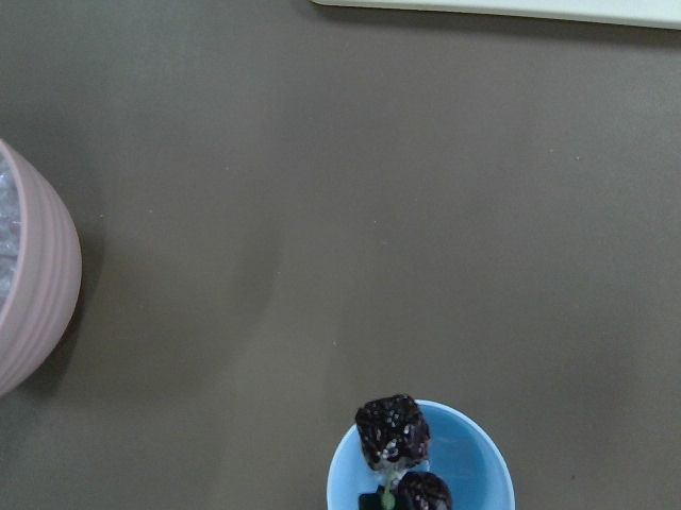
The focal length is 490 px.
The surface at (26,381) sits 35 cm from the camera.
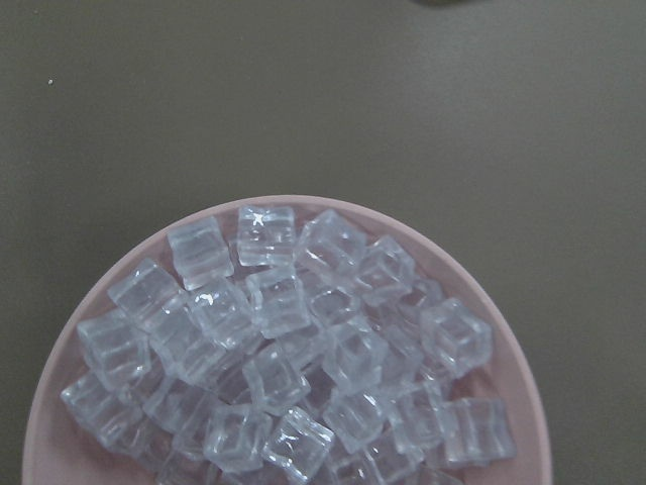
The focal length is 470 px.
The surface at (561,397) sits 28 cm from the camera.
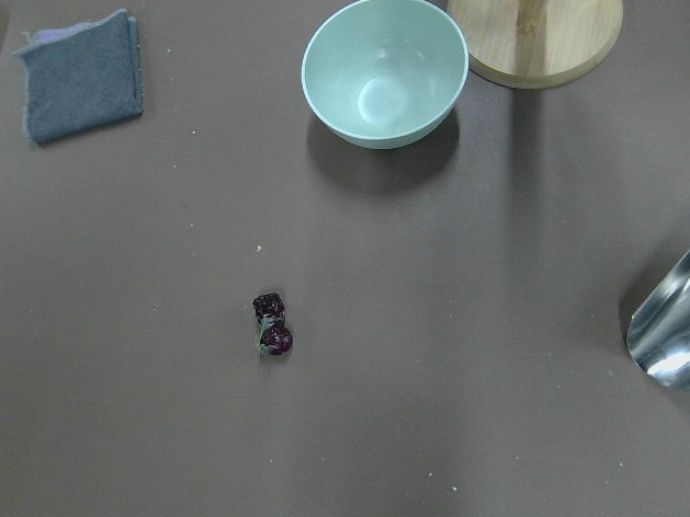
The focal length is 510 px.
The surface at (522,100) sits 44 cm from the camera.
